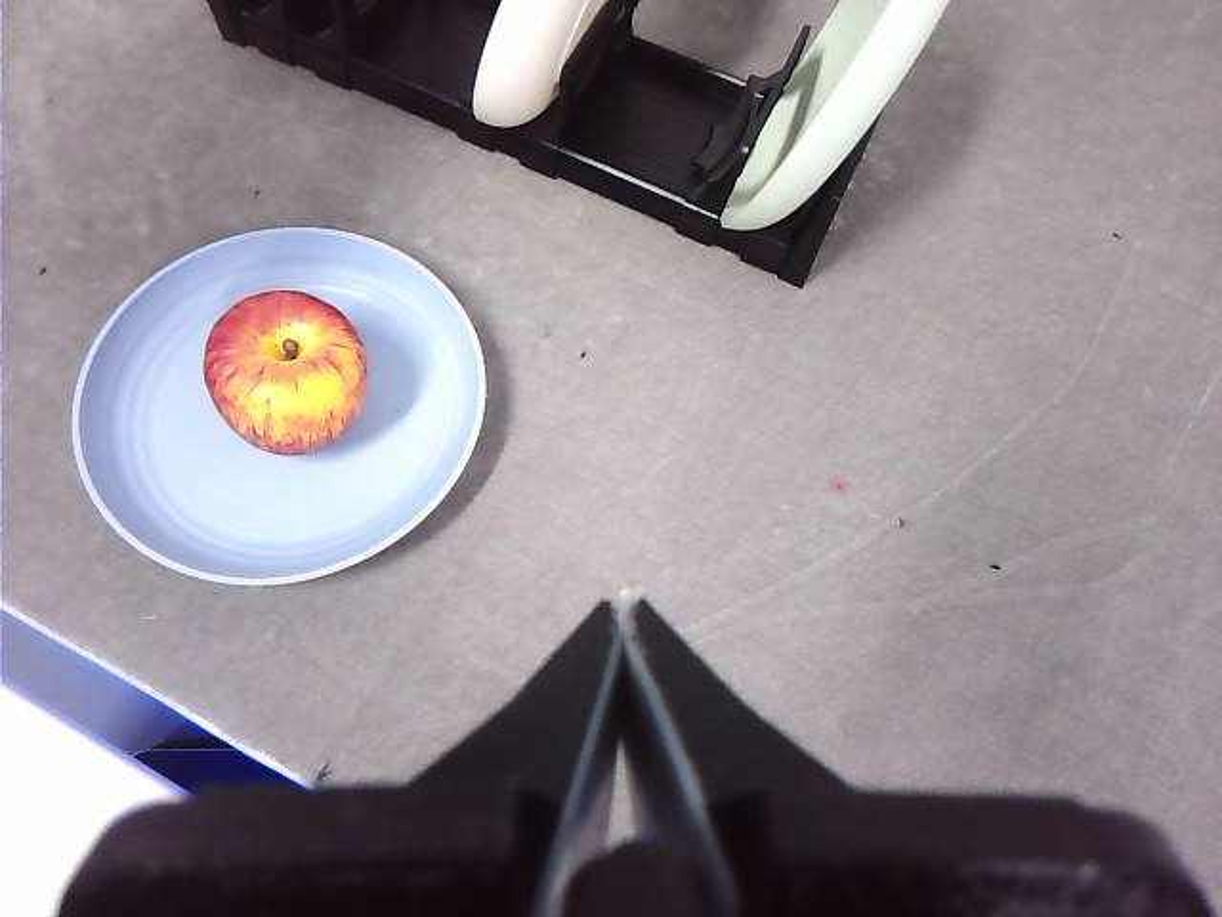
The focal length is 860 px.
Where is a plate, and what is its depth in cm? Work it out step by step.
Location: (222, 511)
Edge pixels: (73, 405), (484, 405)
Size in the image = 484 - 73 = 411 px
Physical size ≈ 19.8 cm
Distance from the camera = focal length × physical size / size in the image = 860 × 19.8 / 411 = 41.4 cm
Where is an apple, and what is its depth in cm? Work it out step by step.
Location: (287, 371)
Edge pixels: (285, 291), (285, 453)
Size in the image = 453 - 291 = 162 px
Physical size ≈ 7.7 cm
Distance from the camera = focal length × physical size / size in the image = 860 × 7.7 / 162 = 40.9 cm
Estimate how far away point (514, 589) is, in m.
0.43
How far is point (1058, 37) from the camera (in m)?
0.61
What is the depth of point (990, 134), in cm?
57.3
